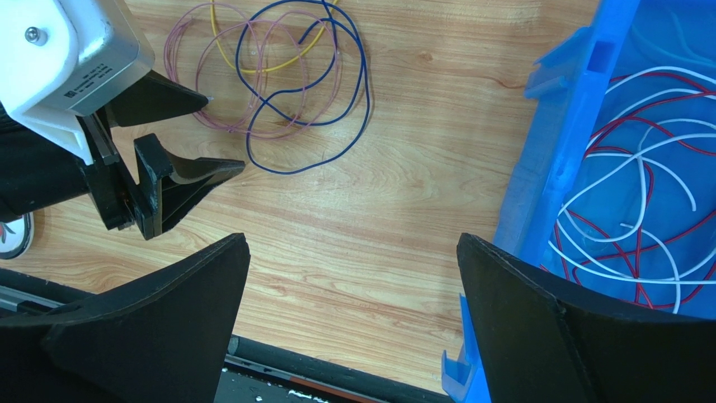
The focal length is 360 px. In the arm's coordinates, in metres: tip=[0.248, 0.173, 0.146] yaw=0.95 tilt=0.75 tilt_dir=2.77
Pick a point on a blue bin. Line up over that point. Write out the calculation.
Blue bin: pixel (645, 34)
Where the gripper would land: (393, 195)
Error right in the image ~ 0.153 m
Error up in the image ~ 0.104 m
Image right, in the arm's axes = (cos(yaw), sin(yaw)) = (cos(0.95), sin(0.95)) = (0.582, 0.813)
Image up, in the arm's axes = (-sin(yaw), cos(yaw)) = (-0.813, 0.582)
Move = error right * image right + error up * image up = 0.153 * (0.582, 0.813) + 0.104 * (-0.813, 0.582) = (0.004, 0.185) m
Target = tip + move = (0.248, 0.173) + (0.004, 0.185) = (0.252, 0.358) m
Length of the move = sqrt(0.004**2 + 0.185**2) = 0.185 m
Lined up already (within 0.02 m)? 0.185 >= 0.02, so no
